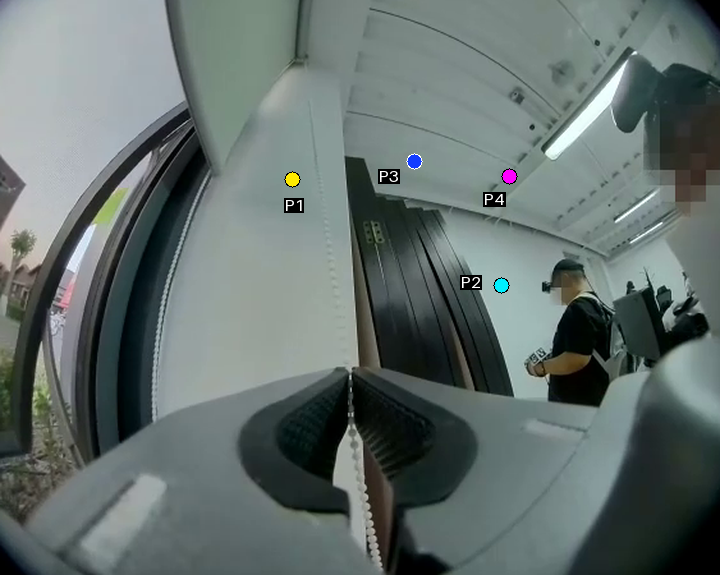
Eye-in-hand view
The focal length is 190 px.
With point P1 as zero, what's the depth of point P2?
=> ~142 cm
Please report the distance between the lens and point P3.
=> ~148 cm
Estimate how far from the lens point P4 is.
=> ~156 cm
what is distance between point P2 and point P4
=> ~112 cm
